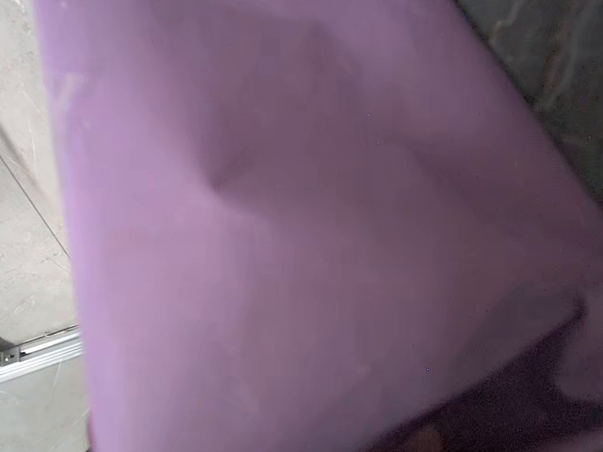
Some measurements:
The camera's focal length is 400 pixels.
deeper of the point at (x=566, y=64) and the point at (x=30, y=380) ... the point at (x=30, y=380)
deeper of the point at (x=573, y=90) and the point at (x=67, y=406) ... the point at (x=67, y=406)
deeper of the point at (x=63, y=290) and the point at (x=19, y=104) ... the point at (x=63, y=290)
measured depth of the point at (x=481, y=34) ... 7.8 centimeters
